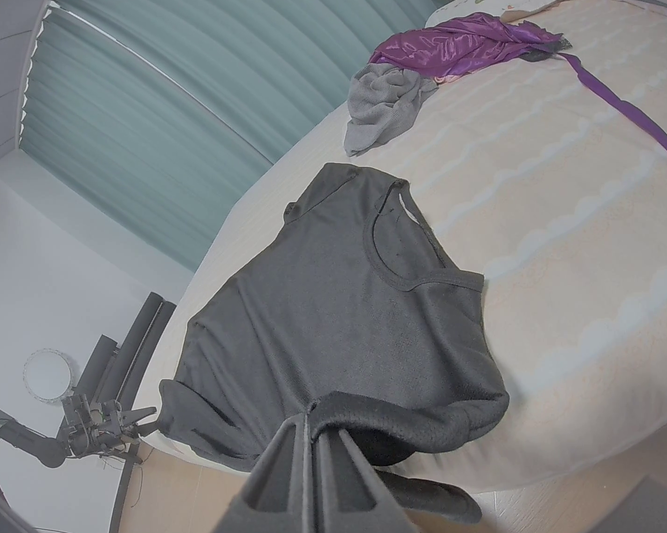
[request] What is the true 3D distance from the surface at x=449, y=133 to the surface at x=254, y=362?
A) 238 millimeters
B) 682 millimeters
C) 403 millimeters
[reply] C
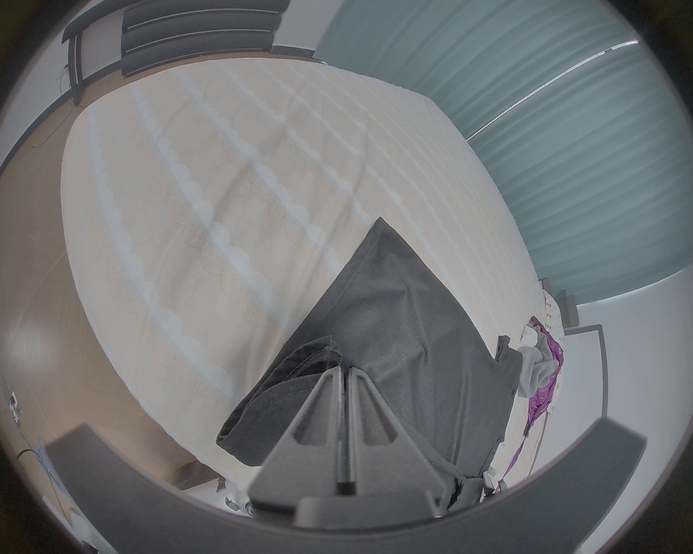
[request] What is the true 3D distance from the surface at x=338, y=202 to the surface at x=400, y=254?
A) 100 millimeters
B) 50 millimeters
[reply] A
